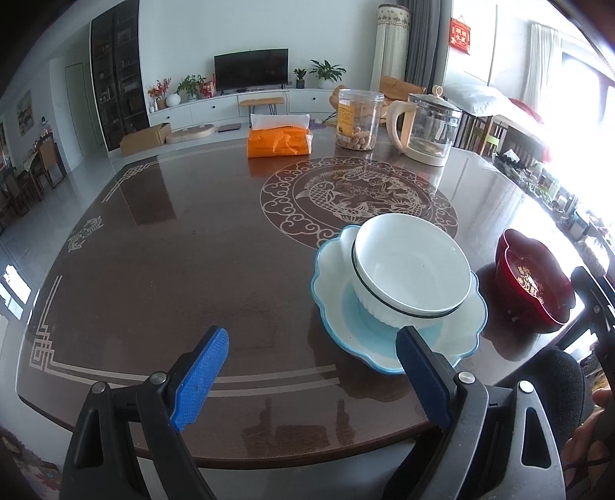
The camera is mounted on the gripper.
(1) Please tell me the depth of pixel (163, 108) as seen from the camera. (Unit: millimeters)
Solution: roughly 2044 mm
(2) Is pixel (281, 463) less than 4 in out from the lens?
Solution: no
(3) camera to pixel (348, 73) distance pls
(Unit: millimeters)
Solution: roughly 2203 mm
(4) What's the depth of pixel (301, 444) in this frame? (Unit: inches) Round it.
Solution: roughly 6 in
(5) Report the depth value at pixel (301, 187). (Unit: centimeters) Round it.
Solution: roughly 41 cm
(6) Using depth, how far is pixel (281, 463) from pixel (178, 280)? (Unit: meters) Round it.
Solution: roughly 0.23 m
